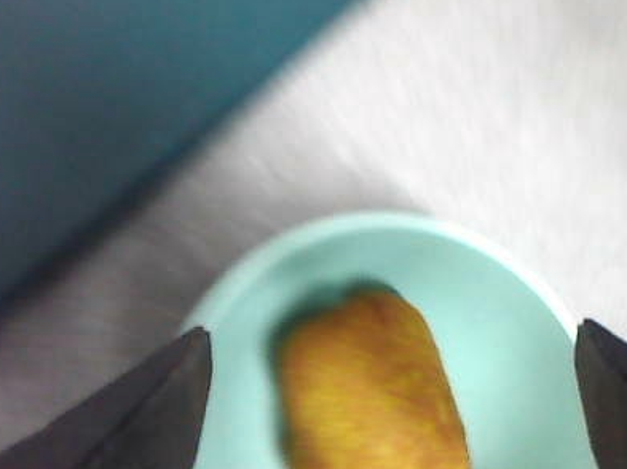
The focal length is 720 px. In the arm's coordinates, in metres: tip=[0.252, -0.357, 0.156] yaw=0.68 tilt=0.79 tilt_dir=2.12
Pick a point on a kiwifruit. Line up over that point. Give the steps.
Kiwifruit: at (372, 417)
Spot straight below the gripper: (363, 404)
Offset right in the image ~ 0.002 m
Offset up in the image ~ -0.003 m
Image right, in the arm's axes = (cos(yaw), sin(yaw)) = (cos(0.68), sin(0.68)) = (0.778, 0.629)
Image up, in the arm's axes = (-sin(yaw), cos(yaw)) = (-0.629, 0.778)
Move = offset right * image right + offset up * image up = 0.002 * (0.778, 0.629) + (-0.003) * (-0.629, 0.778) = (0.003, -0.001) m
Goal = tip + move = (0.252, -0.357) + (0.003, -0.001) = (0.255, -0.358) m
Distance to move = sqrt(0.003**2 + (-0.001)**2) = 0.003 m
Lined up before the move (within 0.02 m)? 0.003 < 0.02, so yes
